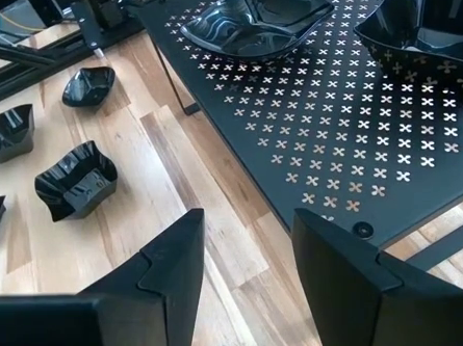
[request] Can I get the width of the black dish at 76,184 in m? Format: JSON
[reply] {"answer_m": 0.089}
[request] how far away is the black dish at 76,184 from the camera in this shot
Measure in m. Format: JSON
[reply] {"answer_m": 0.419}
